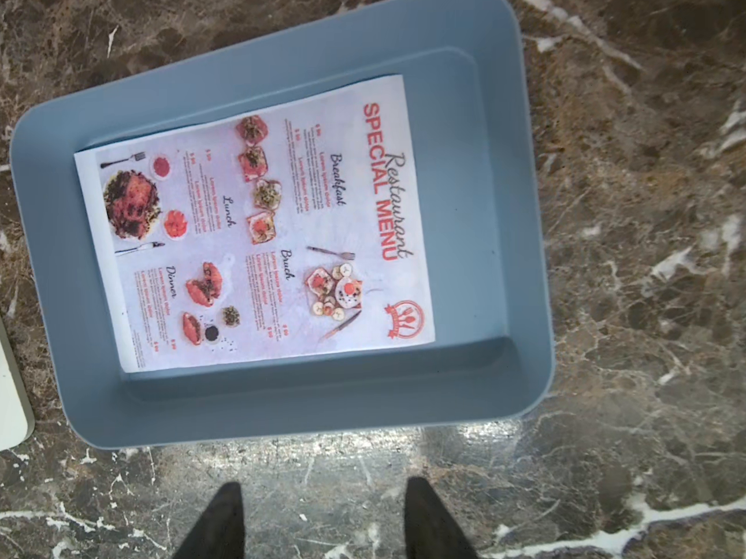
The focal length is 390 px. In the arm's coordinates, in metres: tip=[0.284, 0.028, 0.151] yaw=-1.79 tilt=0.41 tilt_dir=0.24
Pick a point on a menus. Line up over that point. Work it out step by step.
Menus: pixel (253, 216)
Spot straight below the gripper: (369, 350)
Gap right in the picture ≈ -0.071 m
Gap up in the picture ≈ 0.073 m
Picture right, in the arm's axes = (cos(yaw), sin(yaw)) = (cos(-1.79), sin(-1.79)) = (-0.217, -0.976)
Picture up, in the arm's axes = (-sin(yaw), cos(yaw)) = (0.976, -0.217)
Move = gap right × picture right + gap up × picture up = -0.071 × (-0.217, -0.976) + 0.073 × (0.976, -0.217) = (0.087, 0.053) m
Goal = tip + move = (0.284, 0.028) + (0.087, 0.053) = (0.371, 0.081) m
Length of the move = √(0.087² + 0.053²) = 0.102 m
Lined up before moving (within 0.02 m)? 0.102 ≥ 0.02, so no
